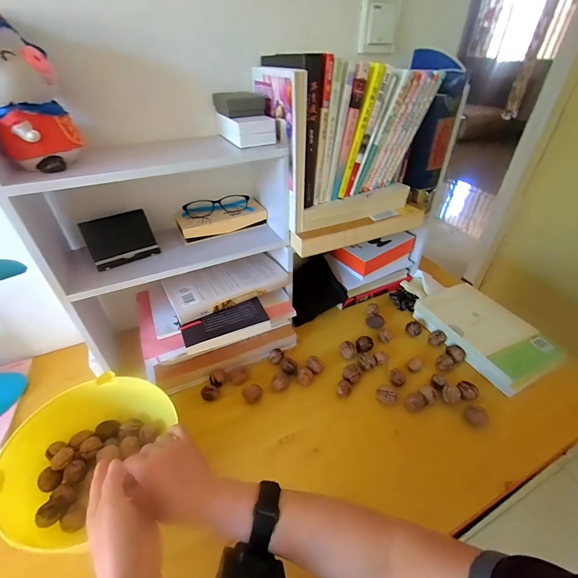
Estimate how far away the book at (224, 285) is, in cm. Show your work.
Endpoints: (169, 303), (277, 263)
True size ≈ 22.4 cm
Size in the image = sqrt((277 - 169)^2 + (303 - 263)^2) = 115 px
Focal length ≈ 300 px
Depth = focal length * true size / size in the image = 300 * 22.4 / 115 = 58.4 cm
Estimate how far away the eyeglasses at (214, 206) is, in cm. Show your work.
Endpoints: (182, 209), (250, 199)
True size ≈ 13.4 cm
Size in the image = sqrt((250 - 182)^2 + (209 - 199)^2) = 69 px
Depth = focal length * true size / size in the image = 300 * 13.4 / 69 = 58.3 cm
